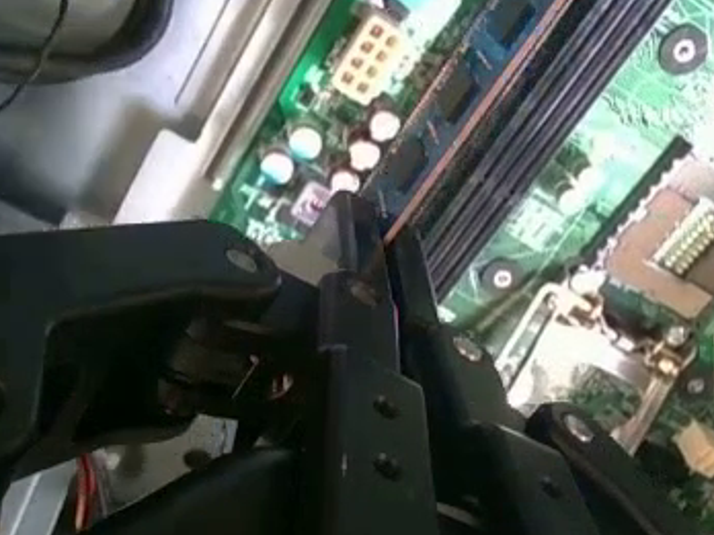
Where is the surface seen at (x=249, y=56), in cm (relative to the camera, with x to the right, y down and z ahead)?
(-2.8, -5.5, 20.9)

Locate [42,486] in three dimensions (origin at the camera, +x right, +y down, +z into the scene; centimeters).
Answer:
(-8.2, 5.8, 20.9)

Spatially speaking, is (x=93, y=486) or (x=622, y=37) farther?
(x=93, y=486)

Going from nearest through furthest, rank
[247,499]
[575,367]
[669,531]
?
[247,499] < [669,531] < [575,367]

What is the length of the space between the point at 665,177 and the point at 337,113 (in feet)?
0.292

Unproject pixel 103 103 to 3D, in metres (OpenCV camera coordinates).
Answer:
(-0.069, -0.044, 0.218)

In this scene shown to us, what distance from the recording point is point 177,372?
0.105 metres

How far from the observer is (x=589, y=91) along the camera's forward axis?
20.0cm

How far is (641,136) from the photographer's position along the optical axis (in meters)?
0.212

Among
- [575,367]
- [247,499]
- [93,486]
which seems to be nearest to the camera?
[247,499]

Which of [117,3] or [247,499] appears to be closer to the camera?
[247,499]

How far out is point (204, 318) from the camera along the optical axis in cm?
10.3

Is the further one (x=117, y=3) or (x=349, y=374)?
(x=117, y=3)

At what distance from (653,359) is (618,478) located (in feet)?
0.473

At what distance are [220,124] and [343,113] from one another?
1.44 inches

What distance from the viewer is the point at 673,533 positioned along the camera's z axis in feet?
0.332

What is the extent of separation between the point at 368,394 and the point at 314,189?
0.398ft

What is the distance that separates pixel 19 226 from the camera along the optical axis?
21.8 cm

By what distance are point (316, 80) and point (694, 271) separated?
4.72 inches

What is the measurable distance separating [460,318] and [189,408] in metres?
0.142

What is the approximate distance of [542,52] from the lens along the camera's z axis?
7.69 inches

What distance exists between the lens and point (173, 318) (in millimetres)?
99

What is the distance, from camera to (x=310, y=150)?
20.2 cm
